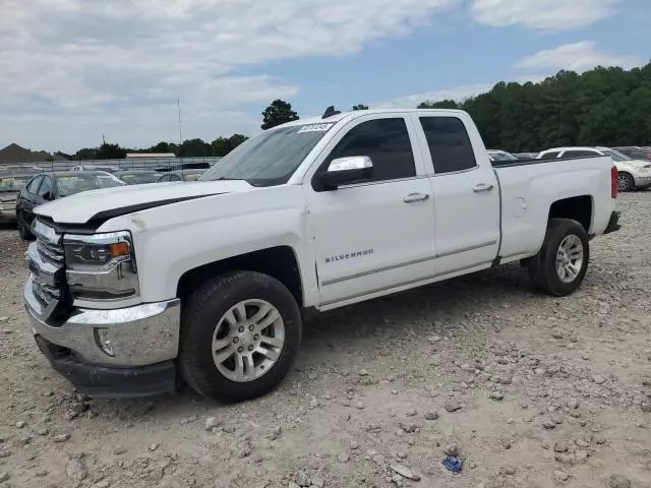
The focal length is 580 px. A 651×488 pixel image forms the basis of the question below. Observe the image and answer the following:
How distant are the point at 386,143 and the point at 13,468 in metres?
3.35

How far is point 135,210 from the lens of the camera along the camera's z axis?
11.2 feet

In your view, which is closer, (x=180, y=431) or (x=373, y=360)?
(x=180, y=431)

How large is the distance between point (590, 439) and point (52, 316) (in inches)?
126

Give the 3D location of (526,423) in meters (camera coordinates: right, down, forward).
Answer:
(1.19, 1.06, 3.41)

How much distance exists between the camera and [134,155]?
7606 centimetres

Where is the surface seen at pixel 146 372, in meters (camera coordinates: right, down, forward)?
(-1.05, 0.76, 3.41)

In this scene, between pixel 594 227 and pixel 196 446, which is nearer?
pixel 196 446

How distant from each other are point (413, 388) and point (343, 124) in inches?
80.0

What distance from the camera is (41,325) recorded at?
3.66 metres

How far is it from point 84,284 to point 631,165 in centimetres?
2090

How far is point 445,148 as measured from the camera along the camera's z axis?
5.02m

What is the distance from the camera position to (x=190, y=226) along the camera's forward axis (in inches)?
138

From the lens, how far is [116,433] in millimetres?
3543

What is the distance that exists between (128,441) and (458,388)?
7.01ft

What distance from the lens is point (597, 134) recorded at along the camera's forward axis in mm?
72250

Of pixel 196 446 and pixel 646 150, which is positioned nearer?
pixel 196 446

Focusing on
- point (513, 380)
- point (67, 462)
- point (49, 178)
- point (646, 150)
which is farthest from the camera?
point (646, 150)

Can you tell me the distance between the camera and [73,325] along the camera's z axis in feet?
11.1

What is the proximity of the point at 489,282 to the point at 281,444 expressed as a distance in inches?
161

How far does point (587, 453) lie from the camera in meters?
3.06

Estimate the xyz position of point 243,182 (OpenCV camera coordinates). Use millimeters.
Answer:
(-596, -448, 4199)

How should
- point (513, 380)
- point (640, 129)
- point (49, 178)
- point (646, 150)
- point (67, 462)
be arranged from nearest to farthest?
point (67, 462)
point (513, 380)
point (49, 178)
point (646, 150)
point (640, 129)
